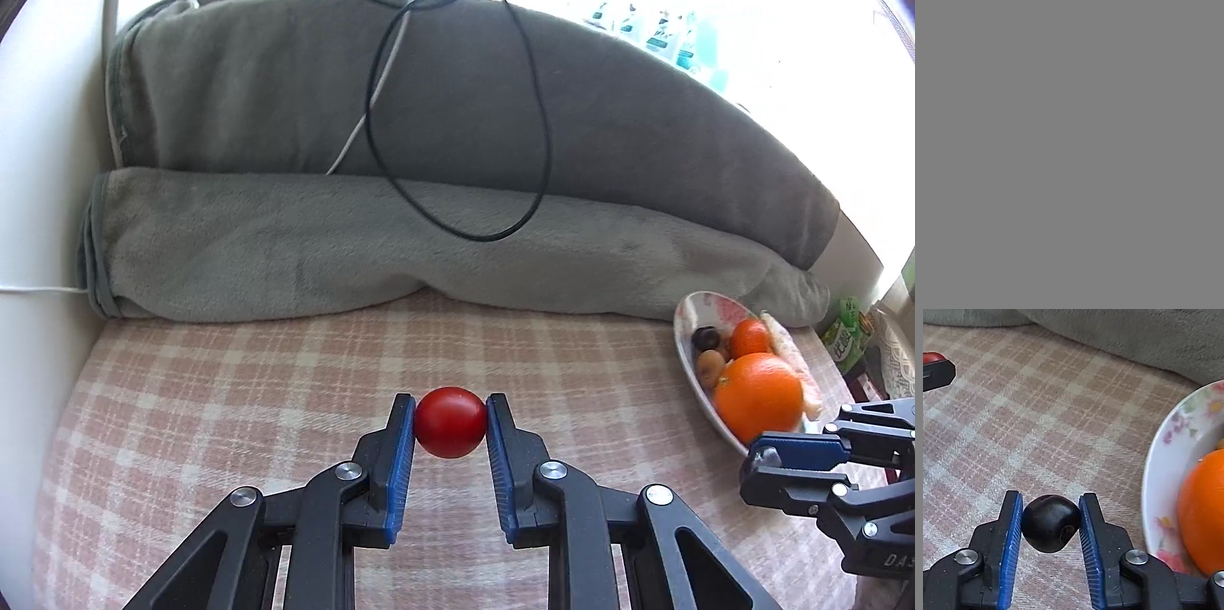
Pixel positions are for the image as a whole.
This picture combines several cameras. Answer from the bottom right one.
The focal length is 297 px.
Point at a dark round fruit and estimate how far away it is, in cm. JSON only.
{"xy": [1050, 524], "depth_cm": 10.8}
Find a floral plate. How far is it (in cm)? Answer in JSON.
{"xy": [1204, 411], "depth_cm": 17.5}
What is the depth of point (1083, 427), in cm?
21.7
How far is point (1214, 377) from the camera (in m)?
0.20
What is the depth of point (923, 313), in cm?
33.8
